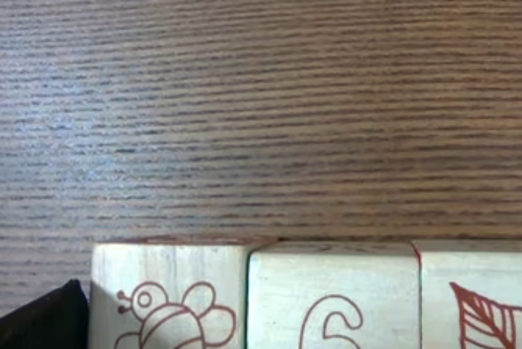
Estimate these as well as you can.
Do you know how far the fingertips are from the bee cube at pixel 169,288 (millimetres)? 31 millimetres.
